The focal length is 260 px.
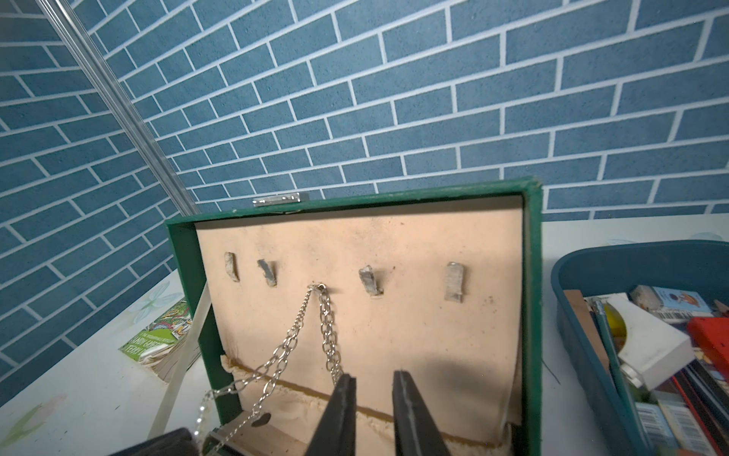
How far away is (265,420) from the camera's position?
0.662 feet

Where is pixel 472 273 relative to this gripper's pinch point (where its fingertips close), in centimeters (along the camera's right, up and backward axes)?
(4.8, 3.5, -2.3)

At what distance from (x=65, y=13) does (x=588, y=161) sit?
962 mm

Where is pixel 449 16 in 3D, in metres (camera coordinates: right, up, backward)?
(0.105, 0.263, -0.329)

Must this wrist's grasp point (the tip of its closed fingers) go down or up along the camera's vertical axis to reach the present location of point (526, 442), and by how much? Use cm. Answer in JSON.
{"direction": "down", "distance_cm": 3.4}

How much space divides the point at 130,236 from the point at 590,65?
90.5cm

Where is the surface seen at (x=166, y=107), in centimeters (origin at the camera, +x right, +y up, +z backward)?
(-44.6, 26.7, -56.6)

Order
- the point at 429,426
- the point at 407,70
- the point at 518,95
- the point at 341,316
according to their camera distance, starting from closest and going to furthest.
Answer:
the point at 429,426
the point at 341,316
the point at 518,95
the point at 407,70

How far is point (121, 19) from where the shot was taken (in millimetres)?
483

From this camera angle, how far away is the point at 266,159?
55.3cm

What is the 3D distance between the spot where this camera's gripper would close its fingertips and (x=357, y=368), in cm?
7.3

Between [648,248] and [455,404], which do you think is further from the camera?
[648,248]

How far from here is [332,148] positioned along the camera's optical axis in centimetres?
48.7

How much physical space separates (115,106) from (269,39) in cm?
43.7

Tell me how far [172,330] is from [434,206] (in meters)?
0.44

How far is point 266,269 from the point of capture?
0.17 m

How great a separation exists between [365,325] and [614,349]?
214 mm

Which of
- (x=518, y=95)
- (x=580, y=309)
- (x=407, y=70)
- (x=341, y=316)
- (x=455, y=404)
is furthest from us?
(x=407, y=70)

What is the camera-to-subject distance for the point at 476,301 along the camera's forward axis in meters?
0.12

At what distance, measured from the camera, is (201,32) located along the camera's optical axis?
0.45 metres

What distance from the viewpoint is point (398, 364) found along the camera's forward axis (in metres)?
0.15

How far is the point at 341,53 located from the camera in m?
0.39

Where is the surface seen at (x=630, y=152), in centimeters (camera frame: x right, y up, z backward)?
(35.2, 10.5, -34.2)

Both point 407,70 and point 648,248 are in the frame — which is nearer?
point 648,248

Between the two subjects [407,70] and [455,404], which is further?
[407,70]

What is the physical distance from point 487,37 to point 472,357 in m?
0.37

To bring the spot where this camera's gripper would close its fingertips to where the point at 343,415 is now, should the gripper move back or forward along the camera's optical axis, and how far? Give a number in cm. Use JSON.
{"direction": "back", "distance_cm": 2.4}
